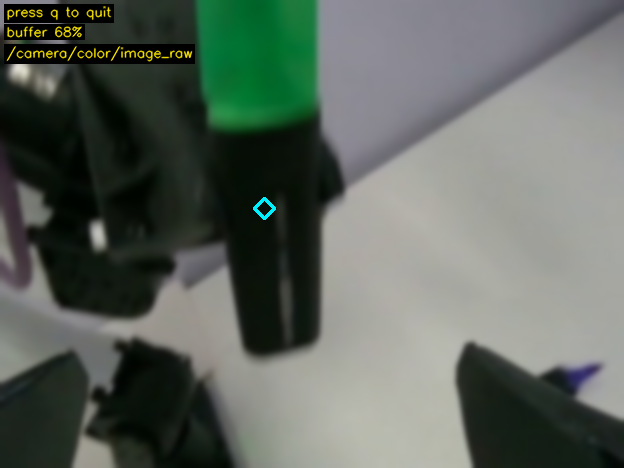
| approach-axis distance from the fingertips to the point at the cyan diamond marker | 3.6 centimeters |
